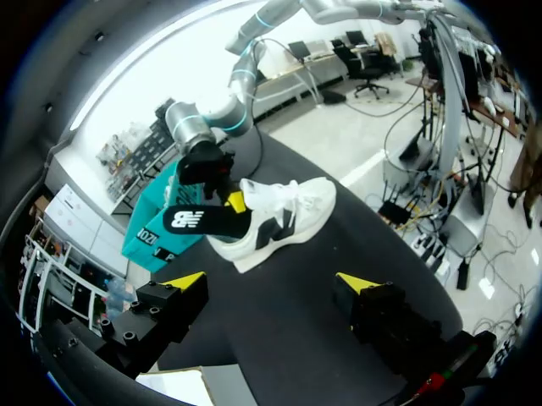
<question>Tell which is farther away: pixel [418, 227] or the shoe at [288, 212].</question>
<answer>pixel [418, 227]</answer>
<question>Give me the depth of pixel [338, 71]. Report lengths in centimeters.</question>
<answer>293.5 cm</answer>
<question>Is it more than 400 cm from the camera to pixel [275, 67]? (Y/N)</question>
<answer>N</answer>
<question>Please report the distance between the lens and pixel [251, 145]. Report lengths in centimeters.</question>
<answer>79.1 cm</answer>
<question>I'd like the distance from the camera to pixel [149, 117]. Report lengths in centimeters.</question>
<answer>221.8 cm</answer>
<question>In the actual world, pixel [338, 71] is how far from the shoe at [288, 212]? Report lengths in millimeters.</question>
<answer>4270 mm</answer>
